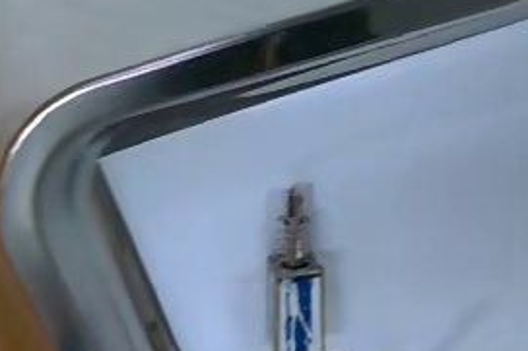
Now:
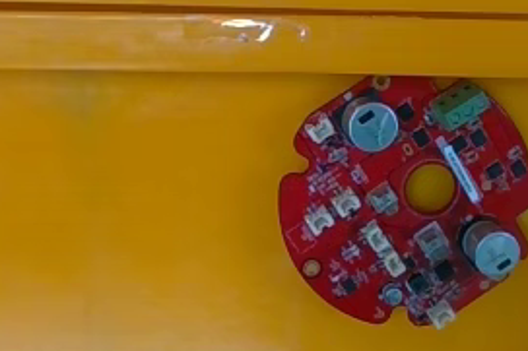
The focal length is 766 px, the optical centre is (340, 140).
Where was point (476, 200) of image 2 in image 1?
out of view
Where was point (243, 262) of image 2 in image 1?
out of view
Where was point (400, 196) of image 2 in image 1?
out of view
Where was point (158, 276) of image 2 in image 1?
out of view
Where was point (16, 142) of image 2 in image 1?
out of view
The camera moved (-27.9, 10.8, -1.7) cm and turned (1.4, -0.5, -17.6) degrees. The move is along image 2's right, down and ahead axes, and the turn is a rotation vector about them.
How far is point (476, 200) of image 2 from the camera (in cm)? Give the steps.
In image 1: out of view, so can't triangulate
Estimated depth ≈ 27.0 cm
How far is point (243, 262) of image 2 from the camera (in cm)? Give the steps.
In image 1: out of view, so can't triangulate
Estimated depth ≈ 28.1 cm
